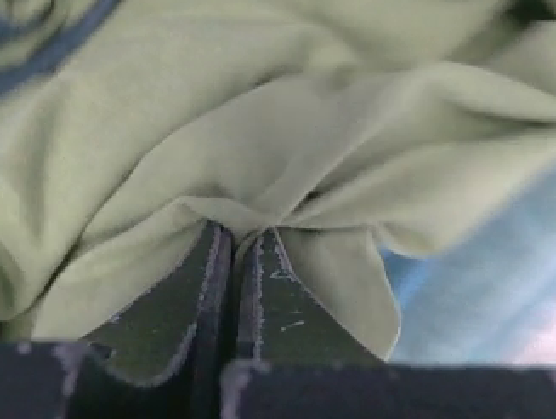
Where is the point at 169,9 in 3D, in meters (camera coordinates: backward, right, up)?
(-0.203, -0.034, 0.062)

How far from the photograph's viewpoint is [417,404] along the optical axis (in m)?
0.033

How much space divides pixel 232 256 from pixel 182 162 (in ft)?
0.170

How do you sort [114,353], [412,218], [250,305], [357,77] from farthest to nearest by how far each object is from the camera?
[357,77] → [412,218] → [250,305] → [114,353]

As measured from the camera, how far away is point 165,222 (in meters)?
0.155

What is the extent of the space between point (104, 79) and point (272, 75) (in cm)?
4.8

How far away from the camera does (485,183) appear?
0.174 meters

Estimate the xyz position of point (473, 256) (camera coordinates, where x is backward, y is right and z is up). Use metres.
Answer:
(-0.284, 0.082, -0.019)

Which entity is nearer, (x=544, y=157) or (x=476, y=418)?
(x=476, y=418)

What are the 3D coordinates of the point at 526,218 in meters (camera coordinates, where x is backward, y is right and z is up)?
(-0.284, 0.105, -0.004)

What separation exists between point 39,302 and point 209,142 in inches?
2.47

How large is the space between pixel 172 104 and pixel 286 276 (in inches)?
3.47

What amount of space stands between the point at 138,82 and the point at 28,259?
0.055m

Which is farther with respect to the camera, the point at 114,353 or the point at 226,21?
the point at 226,21

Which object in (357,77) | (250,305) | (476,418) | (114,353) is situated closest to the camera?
(476,418)

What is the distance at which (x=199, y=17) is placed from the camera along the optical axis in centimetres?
19.8

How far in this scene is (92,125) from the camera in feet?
0.585

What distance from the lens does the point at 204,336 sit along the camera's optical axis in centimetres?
8.5

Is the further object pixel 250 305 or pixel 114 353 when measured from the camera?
pixel 250 305

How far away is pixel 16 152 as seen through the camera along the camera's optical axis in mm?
172

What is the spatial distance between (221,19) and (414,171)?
76 millimetres

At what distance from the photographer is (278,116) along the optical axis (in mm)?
174

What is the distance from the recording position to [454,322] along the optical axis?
286 millimetres
